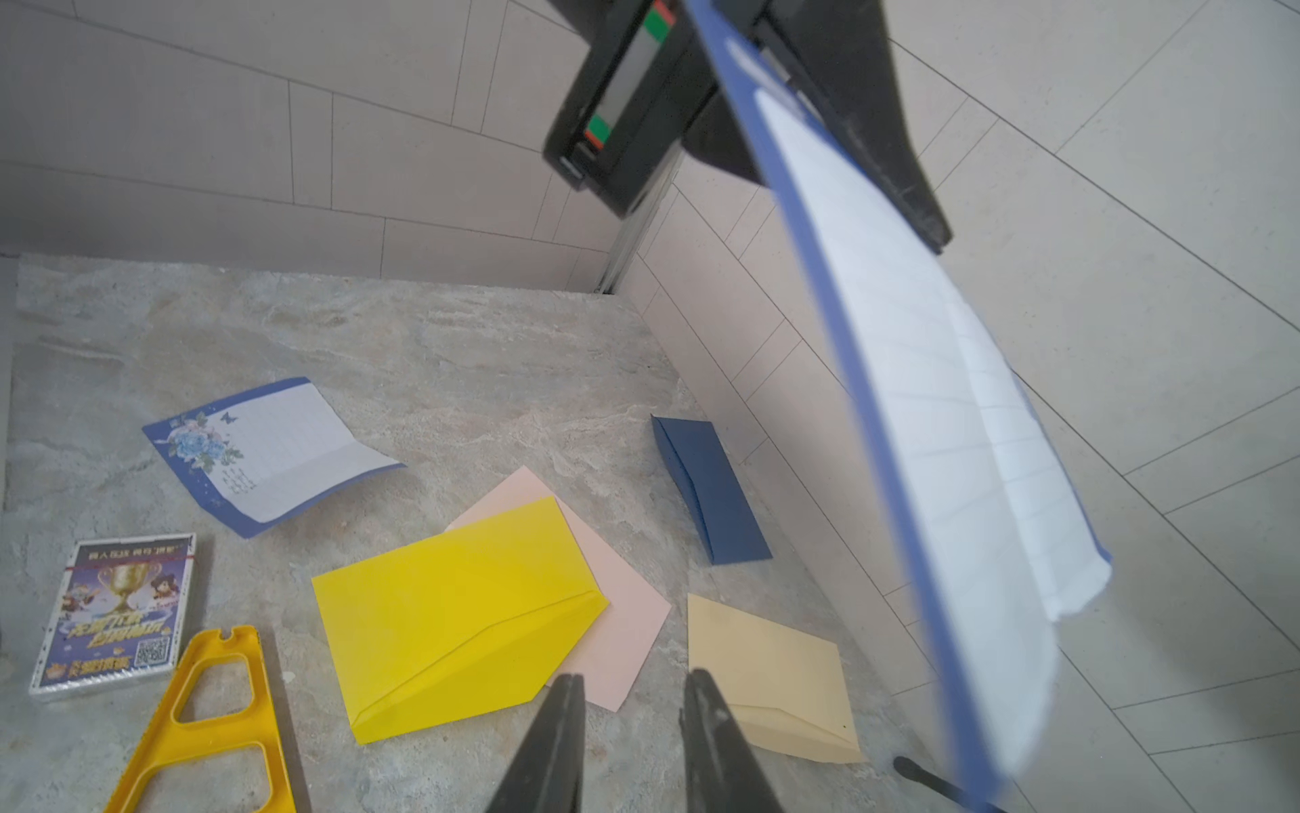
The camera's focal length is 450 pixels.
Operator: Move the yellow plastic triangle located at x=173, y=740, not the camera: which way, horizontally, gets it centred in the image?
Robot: right
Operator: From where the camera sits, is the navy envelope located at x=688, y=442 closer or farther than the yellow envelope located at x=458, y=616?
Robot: farther
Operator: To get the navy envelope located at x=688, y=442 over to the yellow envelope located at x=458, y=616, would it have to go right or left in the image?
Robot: left
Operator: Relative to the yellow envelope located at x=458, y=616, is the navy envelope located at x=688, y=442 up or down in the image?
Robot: up
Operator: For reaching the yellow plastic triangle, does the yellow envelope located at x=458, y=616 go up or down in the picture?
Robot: down
